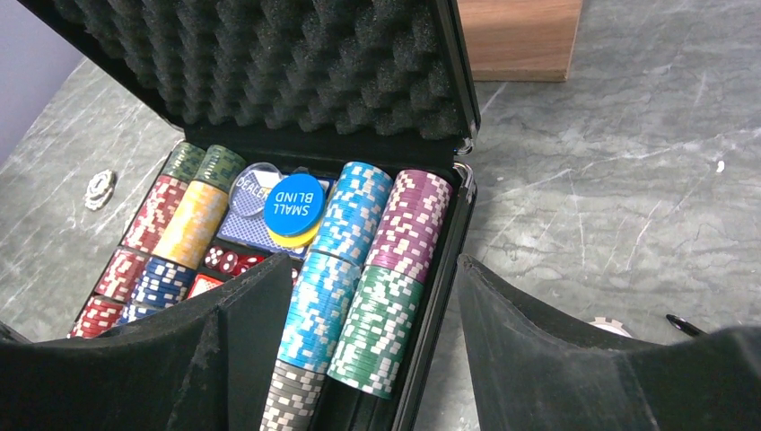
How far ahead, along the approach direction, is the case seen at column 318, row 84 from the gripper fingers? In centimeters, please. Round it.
15cm
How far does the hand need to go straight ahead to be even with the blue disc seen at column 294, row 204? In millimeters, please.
108mm
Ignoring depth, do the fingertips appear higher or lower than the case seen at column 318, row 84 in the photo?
lower
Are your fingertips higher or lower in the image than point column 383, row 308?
higher
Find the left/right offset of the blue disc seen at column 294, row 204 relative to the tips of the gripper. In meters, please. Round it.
left 0.06m
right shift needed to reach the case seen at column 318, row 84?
no
